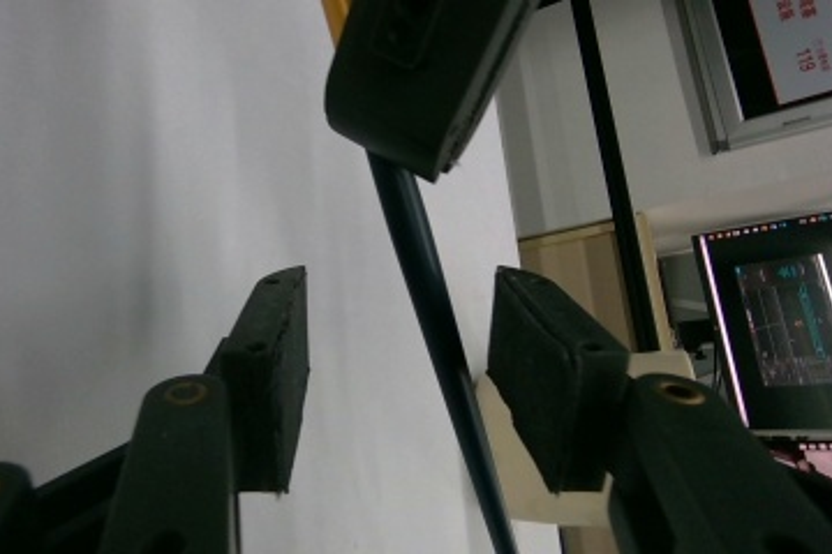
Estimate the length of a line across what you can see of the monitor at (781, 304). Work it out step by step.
Real size ~ 62.0 cm
Edge pixels: (768, 223), (803, 437)
Size in pixels = sqrt((803 - 768)**2 + (437 - 223)**2) = 217 px
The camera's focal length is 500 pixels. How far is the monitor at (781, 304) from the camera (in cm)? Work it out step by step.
Distance = focal length * real size / size in pixels = 500 * 62.0 / 217 = 142.9 cm
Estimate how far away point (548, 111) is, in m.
1.486
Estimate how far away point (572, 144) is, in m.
1.438
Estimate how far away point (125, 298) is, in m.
0.110
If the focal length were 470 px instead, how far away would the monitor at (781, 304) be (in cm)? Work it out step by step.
Distance = focal length * real size / size in pixels = 470 * 62.0 / 217 = 134.3 cm
